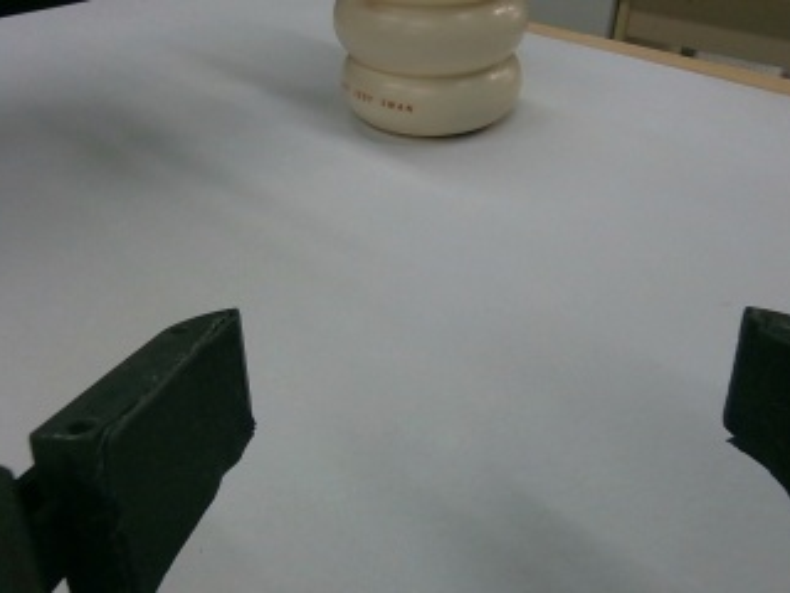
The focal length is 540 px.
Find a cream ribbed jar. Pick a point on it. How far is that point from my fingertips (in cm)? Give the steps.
Where the fingertips would meet: at (483, 327), depth ~ 11.2 cm
Cream ribbed jar: at (433, 70), depth ~ 26.2 cm
Forward = object depth - fingertip depth = 26.2 - 11.2 = 15.0 cm
Right of the fingertips ~ -1.3 cm
Down from the fingertips ~ -11.7 cm
Total distance = sqrt(forward**2 + right**2 + down**2) = sqrt(15.0**2 + (-1.3)**2 + (-11.7)**2) = 19.1 cm
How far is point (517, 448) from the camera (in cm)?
15.2
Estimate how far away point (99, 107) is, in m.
0.320
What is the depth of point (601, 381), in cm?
17.0
